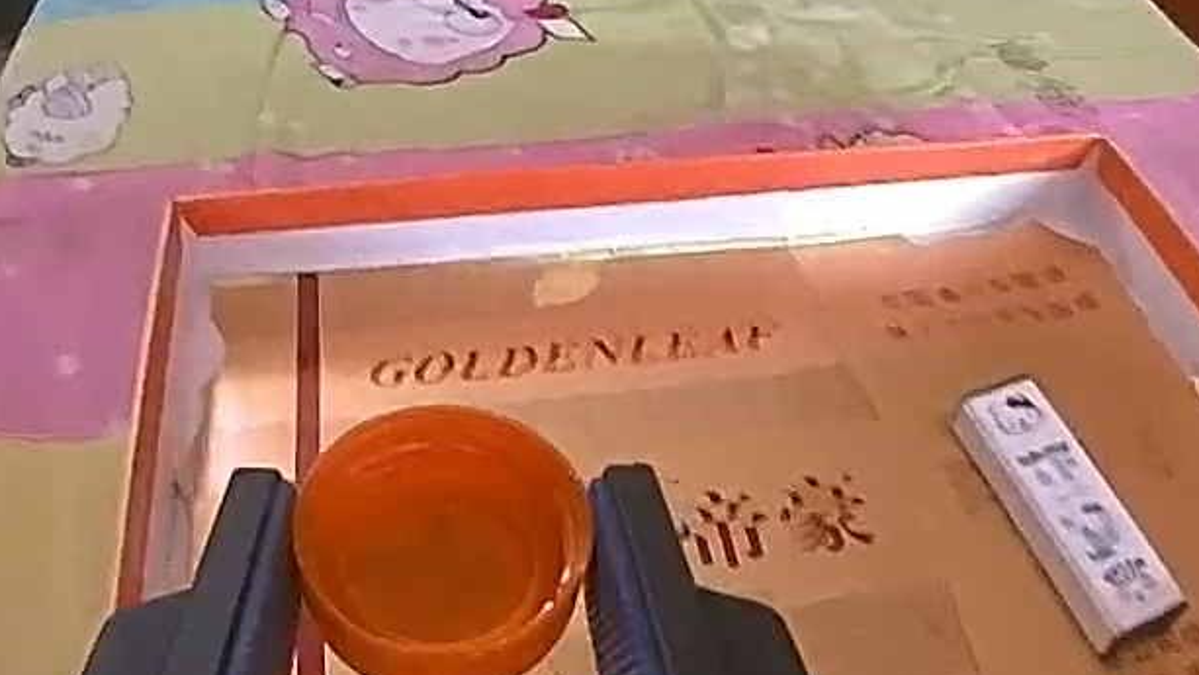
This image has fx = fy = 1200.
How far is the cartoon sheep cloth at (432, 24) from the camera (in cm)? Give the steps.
Physical size ≈ 11.5 cm
Edge pixels: (295, 38), (568, 11)
Size in pixels = √((568 - 295)² + (38 - 11)²) = 274 px
Distance from the camera = focal length · physical size / size in pixels = 1200 · 11.5 / 274 = 50.4 cm
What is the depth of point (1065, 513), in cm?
25.6
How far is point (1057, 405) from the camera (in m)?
0.299
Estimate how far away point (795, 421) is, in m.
0.302
